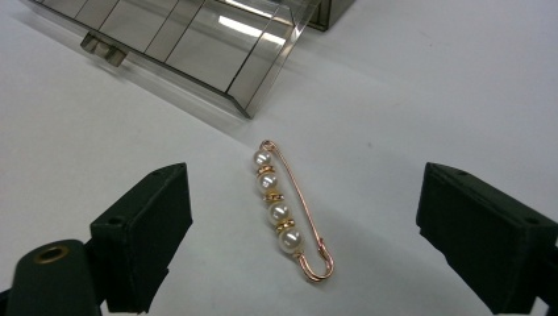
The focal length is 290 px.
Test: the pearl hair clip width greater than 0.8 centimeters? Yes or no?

yes

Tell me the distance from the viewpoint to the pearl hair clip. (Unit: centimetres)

13.0

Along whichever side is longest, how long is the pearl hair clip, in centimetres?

7.2

